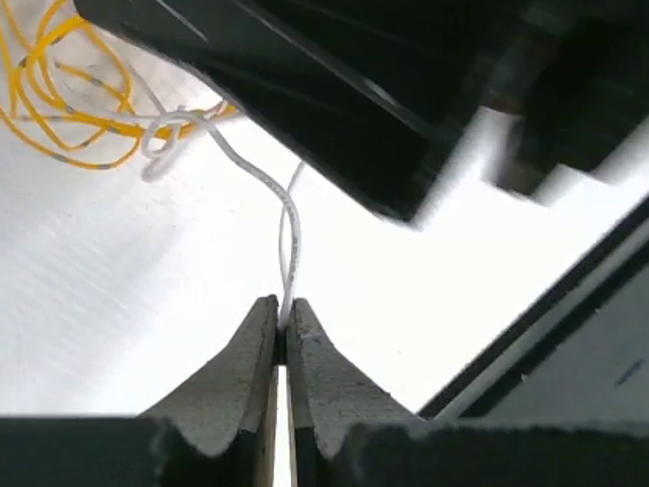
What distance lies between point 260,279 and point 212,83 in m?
0.131

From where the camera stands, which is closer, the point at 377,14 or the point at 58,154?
the point at 377,14

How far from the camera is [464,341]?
1.003 feet

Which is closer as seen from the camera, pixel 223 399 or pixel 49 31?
pixel 223 399

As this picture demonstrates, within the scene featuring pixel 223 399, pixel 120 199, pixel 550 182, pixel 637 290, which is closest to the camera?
pixel 223 399

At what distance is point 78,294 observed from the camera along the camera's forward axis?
0.692 feet

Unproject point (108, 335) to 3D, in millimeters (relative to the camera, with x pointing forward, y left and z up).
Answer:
(222, 81, -34)

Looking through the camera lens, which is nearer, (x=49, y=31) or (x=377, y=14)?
(x=377, y=14)

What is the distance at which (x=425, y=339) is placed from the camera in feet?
0.965

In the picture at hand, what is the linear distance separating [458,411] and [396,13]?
27.7 cm

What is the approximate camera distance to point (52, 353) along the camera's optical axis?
216 millimetres

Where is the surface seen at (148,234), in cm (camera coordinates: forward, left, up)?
(21.2, 6.2, 0.3)

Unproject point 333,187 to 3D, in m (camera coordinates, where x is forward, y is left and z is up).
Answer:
(0.237, -0.003, 0.022)

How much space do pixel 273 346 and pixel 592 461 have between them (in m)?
0.083

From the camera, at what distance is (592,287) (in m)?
0.333

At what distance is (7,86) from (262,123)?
10.3cm

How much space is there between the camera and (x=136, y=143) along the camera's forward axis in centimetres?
19.8

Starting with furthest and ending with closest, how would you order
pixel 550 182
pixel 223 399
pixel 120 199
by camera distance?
pixel 120 199 > pixel 550 182 > pixel 223 399

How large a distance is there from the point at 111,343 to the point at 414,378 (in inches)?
5.87

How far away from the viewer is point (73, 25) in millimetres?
175

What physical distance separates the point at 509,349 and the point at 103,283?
0.214m

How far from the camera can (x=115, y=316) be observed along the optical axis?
0.221 m

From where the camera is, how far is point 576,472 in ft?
0.106
